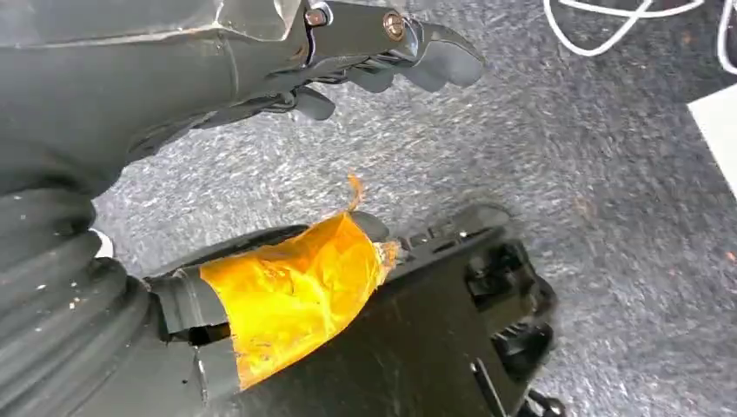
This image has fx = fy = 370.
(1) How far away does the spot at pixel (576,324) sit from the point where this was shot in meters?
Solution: Around 0.550 m.
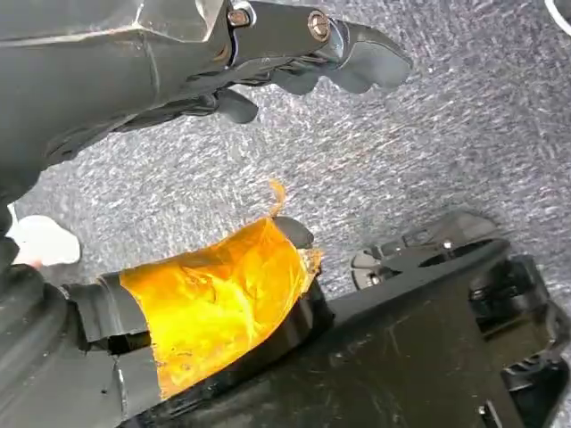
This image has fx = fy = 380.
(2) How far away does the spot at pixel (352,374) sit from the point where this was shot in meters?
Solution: Around 0.116 m.
